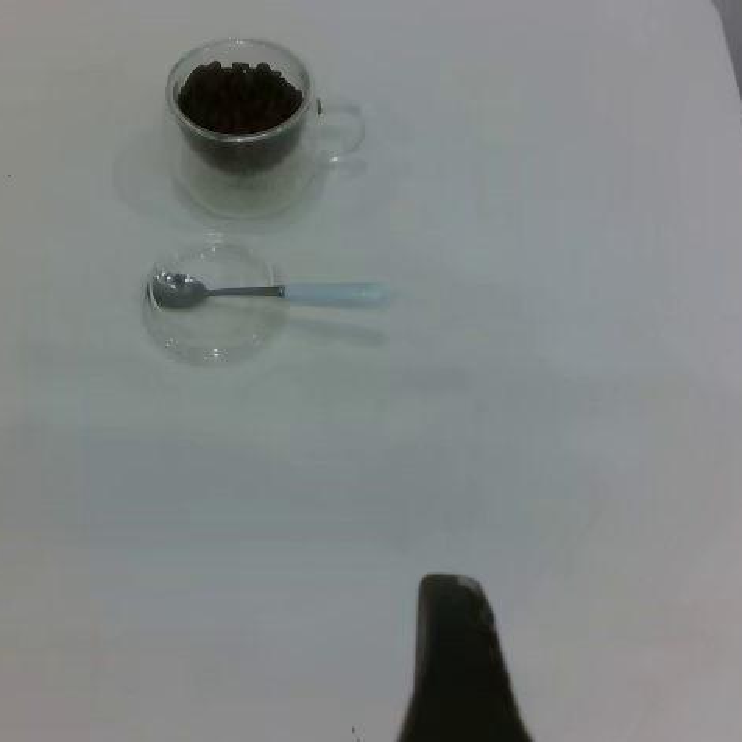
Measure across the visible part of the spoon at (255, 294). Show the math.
True size ≈ 14.0 cm
Endpoints: (148, 288), (382, 302)
Apparent size = √((382 - 148)² + (302 - 288)²) = 234 px
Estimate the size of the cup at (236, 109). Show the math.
True size ≈ 11.0 cm
Endpoints: (189, 53), (305, 190)
Apparent size = √((305 - 189)² + (190 - 53)²) = 180 px
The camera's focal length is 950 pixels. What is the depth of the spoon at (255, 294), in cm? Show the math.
Distance = focal length · true size / apparent size = 950 · 14.0 / 234 = 56.8 cm
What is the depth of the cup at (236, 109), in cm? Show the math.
Distance = focal length · true size / apparent size = 950 · 11.0 / 180 = 58.1 cm
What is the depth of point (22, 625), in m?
0.47
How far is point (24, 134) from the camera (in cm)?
63.8
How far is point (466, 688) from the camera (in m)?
0.10
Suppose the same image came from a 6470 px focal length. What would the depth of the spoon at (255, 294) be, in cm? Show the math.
Distance = focal length · true size / apparent size = 6470 · 14.0 / 234 = 387.1 cm
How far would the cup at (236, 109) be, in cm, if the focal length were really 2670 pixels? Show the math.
Distance = focal length · true size / apparent size = 2670 · 11.0 / 180 = 163.2 cm
